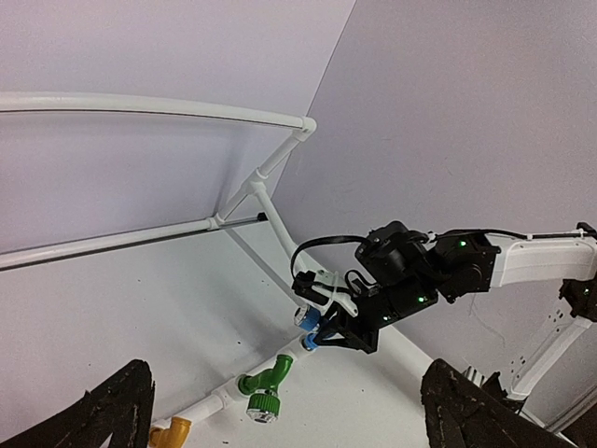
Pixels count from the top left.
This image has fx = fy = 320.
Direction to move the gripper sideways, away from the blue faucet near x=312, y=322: left.
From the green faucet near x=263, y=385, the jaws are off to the right as seen in the photo.
